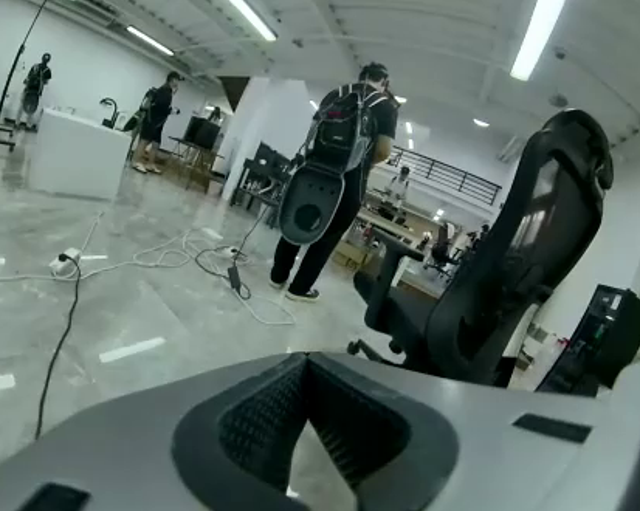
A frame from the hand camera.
Operator: Give me the depth of the point at <289, 72>. [feet]
Robot: 12.2 feet
Operator: The point at <285, 322> farther than the point at <216, 319> by, in feet?
Robot: 0.8 feet
Operator: How far is the point at <338, 39> from where the picture was taken, in feet?
Robot: 8.0 feet
Operator: What's the distance from my viewpoint to the point at <264, 65>, in feet?
Robot: 12.3 feet
Operator: What depth would a depth sensor at the camera report for the point at <183, 219>, in feet?
Robot: 6.9 feet
Operator: From this vantage point, how far off is the point at <490, 84>, in feet?
Robot: 6.9 feet
